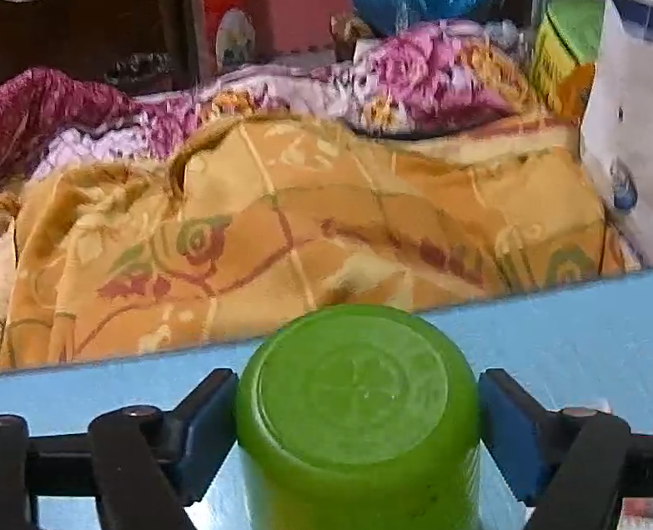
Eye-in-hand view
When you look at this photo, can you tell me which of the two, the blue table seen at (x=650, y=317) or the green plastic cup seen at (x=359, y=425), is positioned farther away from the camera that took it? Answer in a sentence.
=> Between the green plastic cup seen at (x=359, y=425) and the blue table seen at (x=650, y=317), the one that lies farther from the camera is the blue table.
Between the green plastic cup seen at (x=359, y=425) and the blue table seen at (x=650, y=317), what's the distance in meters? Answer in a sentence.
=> The straight-line distance between the green plastic cup seen at (x=359, y=425) and the blue table seen at (x=650, y=317) is 0.208 m.
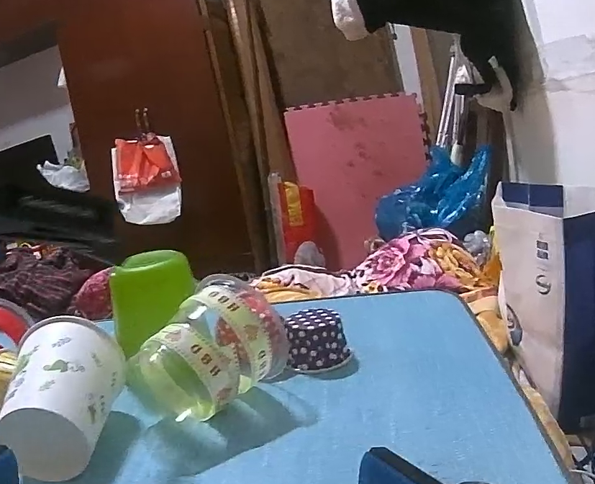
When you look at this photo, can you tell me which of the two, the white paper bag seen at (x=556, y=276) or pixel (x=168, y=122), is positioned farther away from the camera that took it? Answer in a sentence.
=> Between pixel (x=168, y=122) and the white paper bag seen at (x=556, y=276), the one that lies farther from the camera is pixel (x=168, y=122).
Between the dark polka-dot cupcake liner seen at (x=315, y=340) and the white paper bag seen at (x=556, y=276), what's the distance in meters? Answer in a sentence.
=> The straight-line distance between the dark polka-dot cupcake liner seen at (x=315, y=340) and the white paper bag seen at (x=556, y=276) is 0.489 m.
